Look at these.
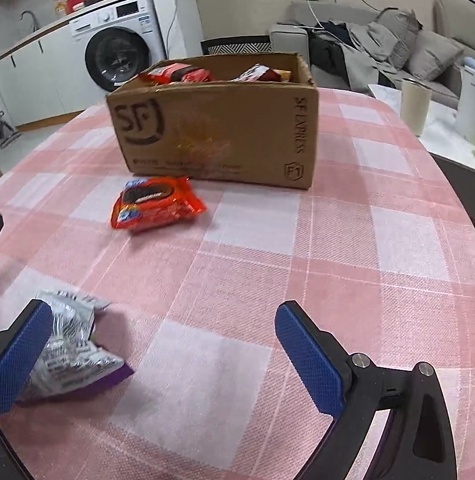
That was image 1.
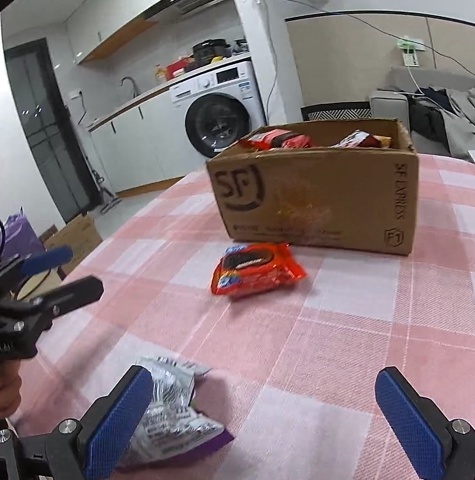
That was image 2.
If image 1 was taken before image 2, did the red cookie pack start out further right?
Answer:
no
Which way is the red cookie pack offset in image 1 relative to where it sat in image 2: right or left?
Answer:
left
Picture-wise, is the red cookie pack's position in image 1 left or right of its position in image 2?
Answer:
left
